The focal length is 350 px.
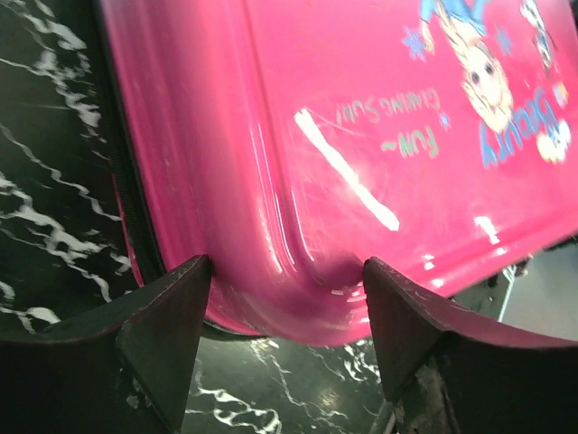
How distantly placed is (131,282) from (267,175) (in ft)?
0.780

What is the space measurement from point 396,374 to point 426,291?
0.099 ft

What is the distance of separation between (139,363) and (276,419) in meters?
0.328

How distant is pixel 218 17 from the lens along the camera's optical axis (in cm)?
11.8

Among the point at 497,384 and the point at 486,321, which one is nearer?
the point at 497,384

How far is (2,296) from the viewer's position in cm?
25.9

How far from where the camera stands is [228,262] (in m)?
0.125

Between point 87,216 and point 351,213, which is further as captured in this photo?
point 87,216

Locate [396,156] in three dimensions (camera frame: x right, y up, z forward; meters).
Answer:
(0.050, 0.029, 0.163)

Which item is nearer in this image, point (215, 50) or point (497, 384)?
point (497, 384)

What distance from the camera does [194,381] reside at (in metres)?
0.324

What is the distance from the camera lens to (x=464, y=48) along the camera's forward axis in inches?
8.22

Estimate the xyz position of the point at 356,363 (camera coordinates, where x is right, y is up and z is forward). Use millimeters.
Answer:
(81, -175, 429)

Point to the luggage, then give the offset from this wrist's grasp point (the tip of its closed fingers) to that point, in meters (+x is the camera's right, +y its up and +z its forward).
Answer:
[361, 118], offset (0.033, 0.064, 0.006)

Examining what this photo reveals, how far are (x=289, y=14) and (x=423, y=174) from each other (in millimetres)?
94

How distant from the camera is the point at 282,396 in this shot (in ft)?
1.214

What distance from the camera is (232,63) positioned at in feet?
0.391

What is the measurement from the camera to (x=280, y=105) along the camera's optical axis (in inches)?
5.21
